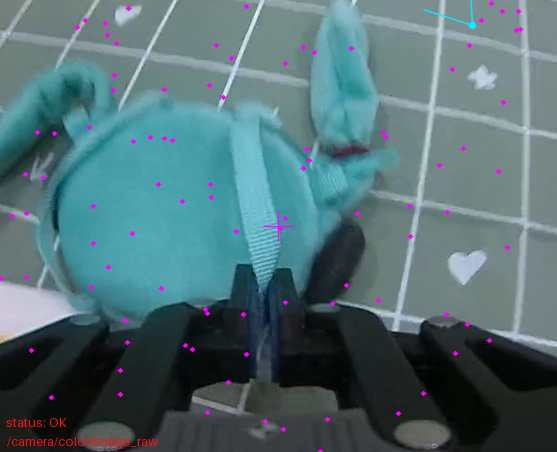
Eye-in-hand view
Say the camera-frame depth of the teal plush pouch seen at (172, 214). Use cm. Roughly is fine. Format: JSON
{"result_cm": 17}
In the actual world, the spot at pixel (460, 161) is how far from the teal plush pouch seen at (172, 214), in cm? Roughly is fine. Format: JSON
{"result_cm": 12}
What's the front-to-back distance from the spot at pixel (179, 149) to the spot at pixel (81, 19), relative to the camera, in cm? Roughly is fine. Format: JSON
{"result_cm": 9}
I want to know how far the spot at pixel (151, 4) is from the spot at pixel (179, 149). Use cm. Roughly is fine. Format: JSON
{"result_cm": 13}
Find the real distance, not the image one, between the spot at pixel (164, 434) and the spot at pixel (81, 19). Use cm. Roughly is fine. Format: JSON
{"result_cm": 26}
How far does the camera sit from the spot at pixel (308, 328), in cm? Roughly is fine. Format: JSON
{"result_cm": 11}
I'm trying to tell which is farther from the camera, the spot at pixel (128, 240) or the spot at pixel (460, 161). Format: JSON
{"result": "spot at pixel (460, 161)"}
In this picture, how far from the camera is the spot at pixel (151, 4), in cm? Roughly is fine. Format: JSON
{"result_cm": 26}
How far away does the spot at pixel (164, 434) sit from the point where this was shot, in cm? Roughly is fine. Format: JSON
{"result_cm": 6}
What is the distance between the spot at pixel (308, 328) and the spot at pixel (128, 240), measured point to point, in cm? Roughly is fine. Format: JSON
{"result_cm": 9}
